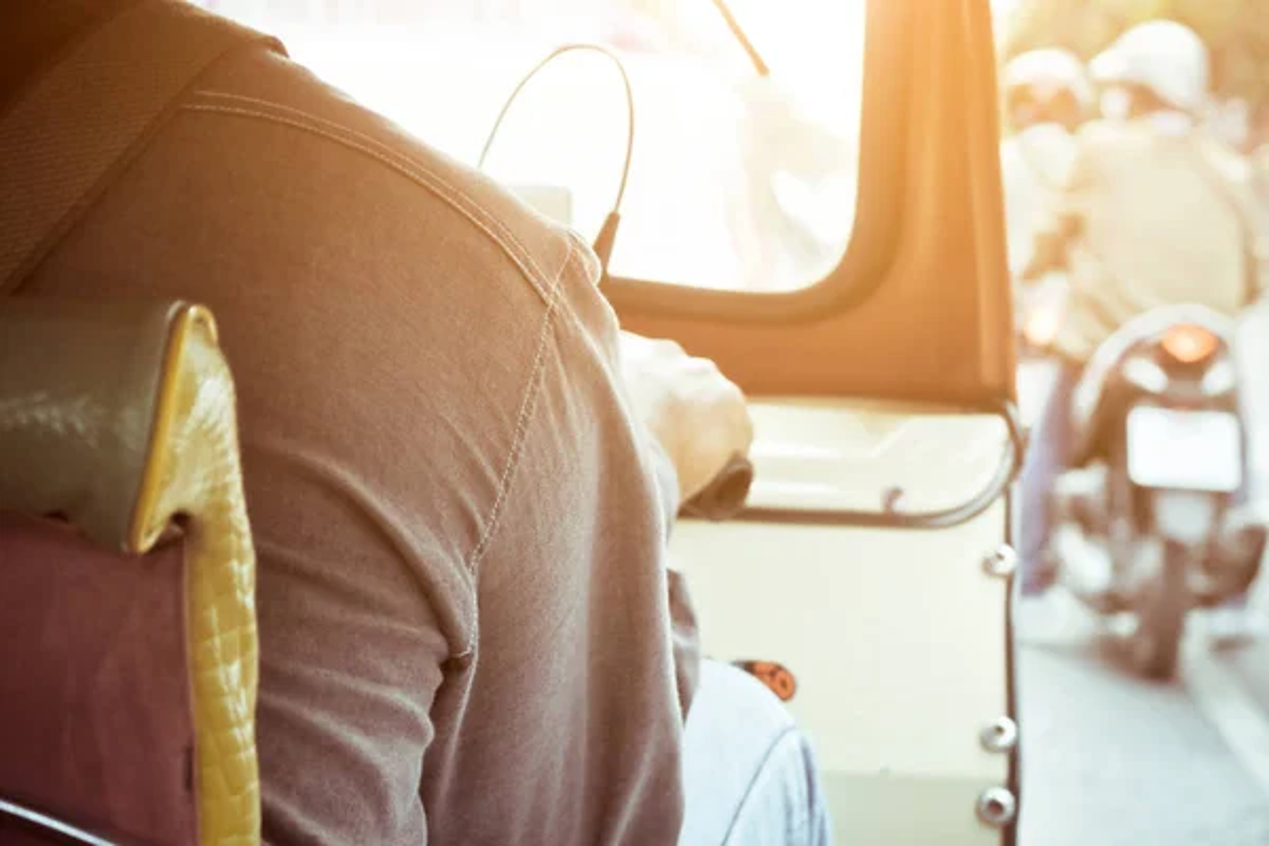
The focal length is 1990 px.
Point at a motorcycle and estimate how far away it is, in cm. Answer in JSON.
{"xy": [1157, 483], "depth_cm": 435.8}
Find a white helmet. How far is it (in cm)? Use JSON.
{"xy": [1157, 64], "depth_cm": 485.4}
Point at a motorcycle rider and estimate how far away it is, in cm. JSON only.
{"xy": [1136, 225], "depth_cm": 482.1}
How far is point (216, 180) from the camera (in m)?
1.917
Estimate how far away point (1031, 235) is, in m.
5.030
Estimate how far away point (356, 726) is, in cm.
190.9
